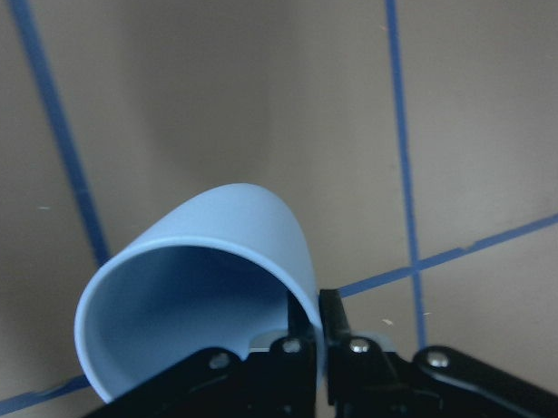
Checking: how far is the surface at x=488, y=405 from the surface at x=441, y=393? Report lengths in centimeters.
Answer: 1.2 cm
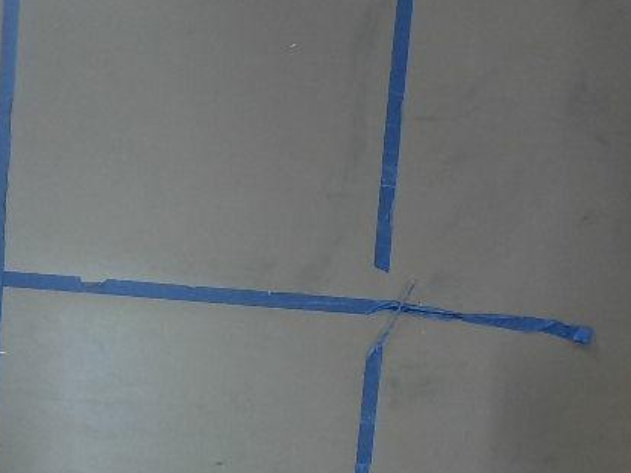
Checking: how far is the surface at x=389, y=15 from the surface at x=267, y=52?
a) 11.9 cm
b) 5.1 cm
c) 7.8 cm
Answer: c) 7.8 cm
